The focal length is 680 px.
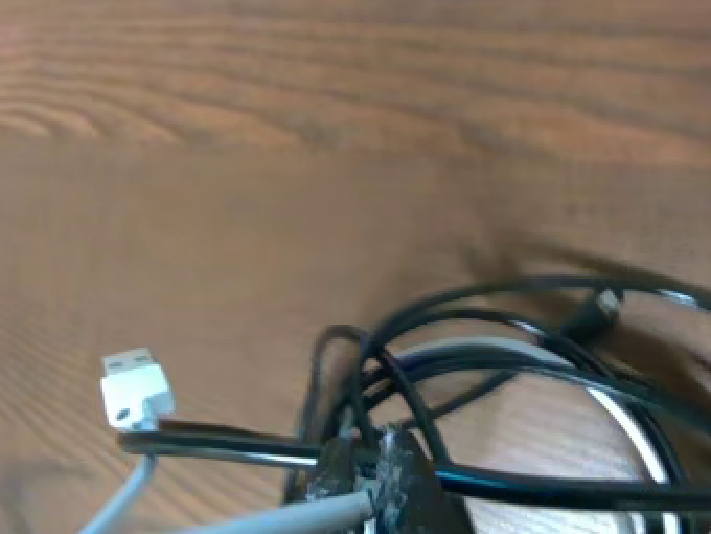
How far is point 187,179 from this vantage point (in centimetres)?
34.2

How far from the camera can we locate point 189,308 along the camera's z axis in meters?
0.33

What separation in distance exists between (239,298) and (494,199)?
128 millimetres

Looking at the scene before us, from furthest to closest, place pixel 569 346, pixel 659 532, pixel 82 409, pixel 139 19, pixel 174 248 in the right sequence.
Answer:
pixel 139 19 → pixel 82 409 → pixel 174 248 → pixel 569 346 → pixel 659 532

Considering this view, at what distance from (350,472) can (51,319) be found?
365mm

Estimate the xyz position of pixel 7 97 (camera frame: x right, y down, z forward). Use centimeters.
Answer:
(-24.7, -12.0, 47.8)

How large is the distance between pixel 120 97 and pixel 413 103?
20.5 centimetres

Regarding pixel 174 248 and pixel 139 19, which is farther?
pixel 139 19

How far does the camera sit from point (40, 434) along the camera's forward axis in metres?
0.39

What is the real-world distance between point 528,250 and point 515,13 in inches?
3.44

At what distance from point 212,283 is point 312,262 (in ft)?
0.20

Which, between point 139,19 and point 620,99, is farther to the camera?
point 139,19

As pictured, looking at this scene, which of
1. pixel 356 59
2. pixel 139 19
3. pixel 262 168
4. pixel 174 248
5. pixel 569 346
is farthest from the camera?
pixel 139 19

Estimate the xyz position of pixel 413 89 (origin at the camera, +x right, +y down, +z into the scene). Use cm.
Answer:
(2.3, -7.0, 26.7)

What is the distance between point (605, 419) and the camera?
206 mm

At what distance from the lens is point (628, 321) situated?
20.7 centimetres

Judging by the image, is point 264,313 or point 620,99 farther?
point 264,313

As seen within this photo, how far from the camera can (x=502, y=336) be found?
0.23 metres

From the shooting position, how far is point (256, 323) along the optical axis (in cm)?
30.0

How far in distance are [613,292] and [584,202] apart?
1.23 inches

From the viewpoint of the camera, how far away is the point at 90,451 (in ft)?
1.17

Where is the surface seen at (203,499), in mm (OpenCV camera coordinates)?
(-68, 104, 303)

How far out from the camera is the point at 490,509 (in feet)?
0.73
